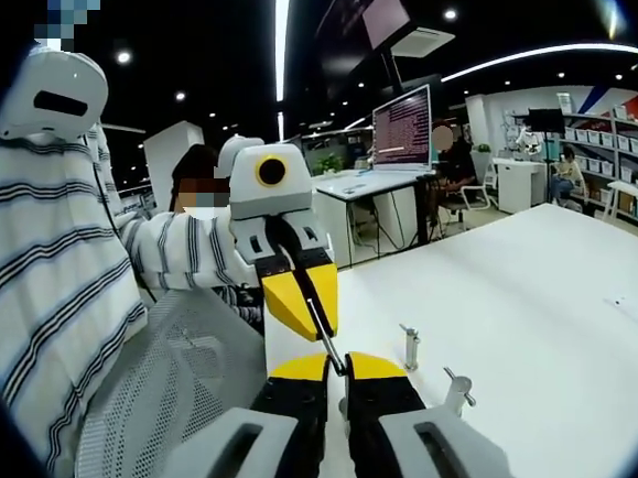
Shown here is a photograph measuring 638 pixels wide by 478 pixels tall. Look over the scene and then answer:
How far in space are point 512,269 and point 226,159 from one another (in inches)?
20.77

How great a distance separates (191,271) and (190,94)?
4.243 meters

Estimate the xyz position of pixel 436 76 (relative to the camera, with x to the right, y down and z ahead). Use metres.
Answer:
(0.857, -1.228, 1.262)

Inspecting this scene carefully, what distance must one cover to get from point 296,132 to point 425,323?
578.4cm

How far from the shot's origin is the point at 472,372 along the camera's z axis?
0.654ft

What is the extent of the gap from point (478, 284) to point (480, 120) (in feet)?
19.920

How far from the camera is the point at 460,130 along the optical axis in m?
4.741

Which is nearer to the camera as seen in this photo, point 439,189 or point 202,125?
point 439,189

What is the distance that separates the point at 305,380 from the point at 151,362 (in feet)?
0.712

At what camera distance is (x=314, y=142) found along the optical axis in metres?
5.135

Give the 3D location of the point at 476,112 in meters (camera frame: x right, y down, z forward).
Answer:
(3.843, -3.205, 4.188)

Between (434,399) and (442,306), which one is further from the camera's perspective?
(442,306)

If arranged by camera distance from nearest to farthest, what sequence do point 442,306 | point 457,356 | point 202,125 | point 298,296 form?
1. point 298,296
2. point 457,356
3. point 442,306
4. point 202,125

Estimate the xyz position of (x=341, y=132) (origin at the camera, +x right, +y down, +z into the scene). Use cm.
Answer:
(50.2, -250.6, 508.7)

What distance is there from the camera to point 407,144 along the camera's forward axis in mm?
610

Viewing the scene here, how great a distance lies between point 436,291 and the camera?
374mm

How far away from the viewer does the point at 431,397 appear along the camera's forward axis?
19.2 centimetres

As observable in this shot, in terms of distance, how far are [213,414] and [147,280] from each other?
0.669ft

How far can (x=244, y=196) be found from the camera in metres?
0.189

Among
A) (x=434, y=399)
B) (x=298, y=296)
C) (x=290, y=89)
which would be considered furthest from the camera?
(x=290, y=89)

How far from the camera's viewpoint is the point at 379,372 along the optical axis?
8.4cm

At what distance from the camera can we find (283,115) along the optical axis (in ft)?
16.725

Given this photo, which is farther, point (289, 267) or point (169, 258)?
point (169, 258)
